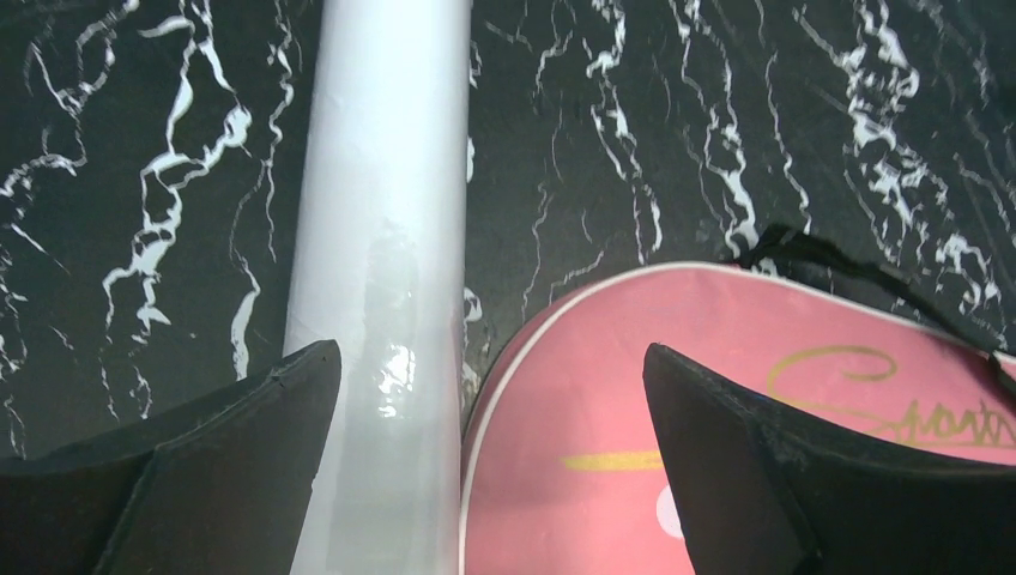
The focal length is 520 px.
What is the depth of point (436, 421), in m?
0.177
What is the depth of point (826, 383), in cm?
22.3
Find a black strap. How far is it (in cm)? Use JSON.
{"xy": [788, 244], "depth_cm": 27.4}
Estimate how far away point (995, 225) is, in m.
0.301
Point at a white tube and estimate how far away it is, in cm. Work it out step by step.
Pixel: (375, 296)
Endpoints: (291, 285), (463, 289)
Span in pixels = √((463 − 291)² + (289 − 285)²) = 172 px
Real span ≈ 6.2 cm
Distance = focal length × real span / span in pixels = 520 × 6.2 / 172 = 18.7 cm
